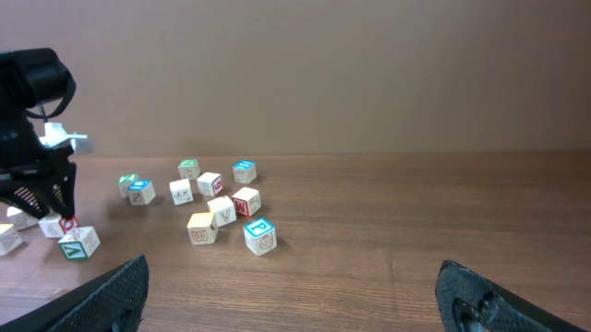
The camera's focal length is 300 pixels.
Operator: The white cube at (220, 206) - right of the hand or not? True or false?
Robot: False.
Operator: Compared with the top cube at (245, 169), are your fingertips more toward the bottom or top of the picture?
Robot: Bottom.
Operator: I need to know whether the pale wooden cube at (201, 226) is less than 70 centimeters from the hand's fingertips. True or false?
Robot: True.
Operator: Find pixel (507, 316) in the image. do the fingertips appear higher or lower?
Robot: Higher.
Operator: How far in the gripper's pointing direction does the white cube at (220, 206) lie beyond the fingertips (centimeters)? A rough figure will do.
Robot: About 29 centimeters.
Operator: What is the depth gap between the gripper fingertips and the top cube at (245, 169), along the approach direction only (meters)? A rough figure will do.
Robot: About 0.41 meters.
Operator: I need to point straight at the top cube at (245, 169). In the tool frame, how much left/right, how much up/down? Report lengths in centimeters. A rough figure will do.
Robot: 9 centimeters to the left, 15 centimeters down.
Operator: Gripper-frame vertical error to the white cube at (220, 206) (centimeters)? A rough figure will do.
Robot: 16 centimeters down.
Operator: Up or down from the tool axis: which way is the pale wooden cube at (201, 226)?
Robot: Down.
